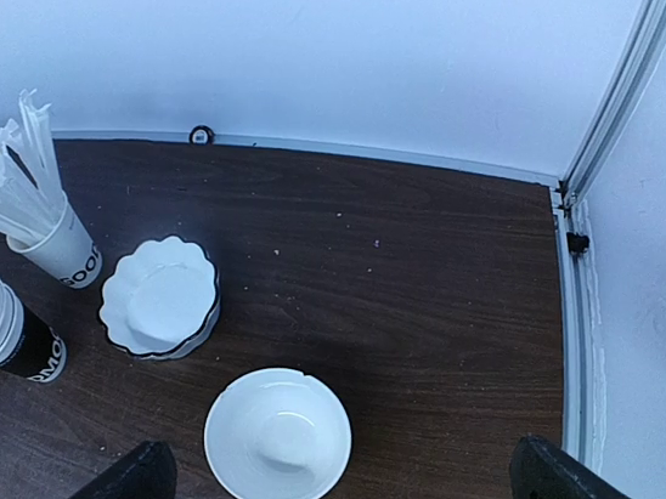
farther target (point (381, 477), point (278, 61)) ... point (278, 61)
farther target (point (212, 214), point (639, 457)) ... point (212, 214)
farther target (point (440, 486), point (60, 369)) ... point (60, 369)
